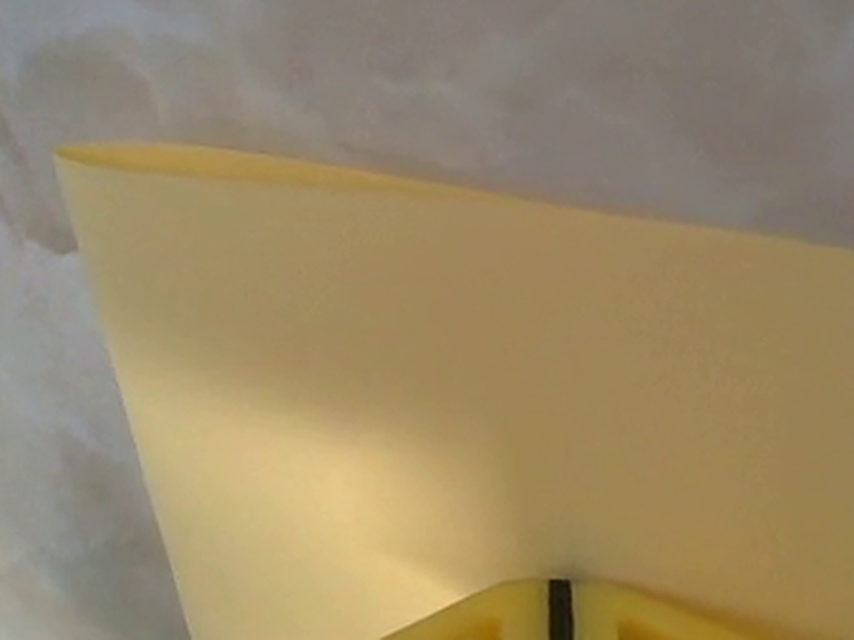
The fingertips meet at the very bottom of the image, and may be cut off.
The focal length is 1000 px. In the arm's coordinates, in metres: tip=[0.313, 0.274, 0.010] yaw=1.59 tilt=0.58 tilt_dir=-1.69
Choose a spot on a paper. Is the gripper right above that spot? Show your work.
Paper: at (406, 391)
Where the gripper would land: (571, 628)
Gap right in the image ~ -0.018 m
Gap up in the image ~ 0.021 m
Image right, in the arm's axes = (cos(yaw), sin(yaw)) = (cos(1.59), sin(1.59)) = (-0.019, 1.000)
Image up, in the arm's axes = (-sin(yaw), cos(yaw)) = (-1.000, -0.019)
Move = gap right * image right + gap up * image up = -0.018 * (-0.019, 1.000) + 0.021 * (-1.000, -0.019) = (-0.021, -0.018) m
New position = tip + move = (0.313, 0.274) + (-0.021, -0.018) = (0.292, 0.256) m
Distance to move = sqrt((-0.021)**2 + (-0.018)**2) = 0.028 m
Lined up (within 0.02 m)? 0.028 >= 0.02, so no
